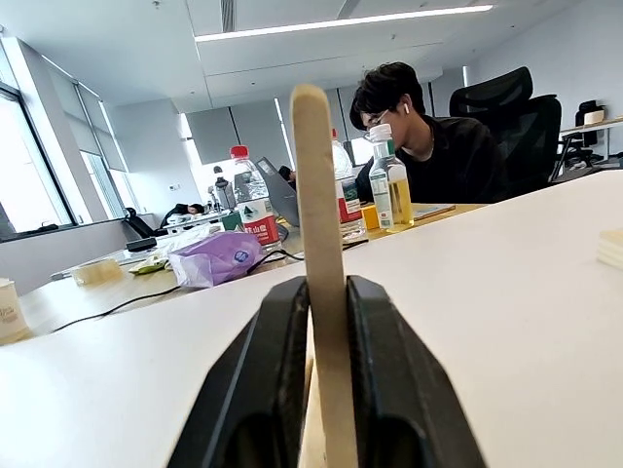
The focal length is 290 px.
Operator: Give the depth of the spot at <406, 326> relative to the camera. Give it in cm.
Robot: 7.1
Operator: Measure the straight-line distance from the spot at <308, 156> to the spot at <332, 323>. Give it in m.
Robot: 0.050
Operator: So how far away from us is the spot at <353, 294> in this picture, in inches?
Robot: 3.3
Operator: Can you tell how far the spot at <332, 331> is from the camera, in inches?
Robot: 3.6
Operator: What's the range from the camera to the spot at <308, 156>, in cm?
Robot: 8.5
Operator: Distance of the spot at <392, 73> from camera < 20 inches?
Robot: no
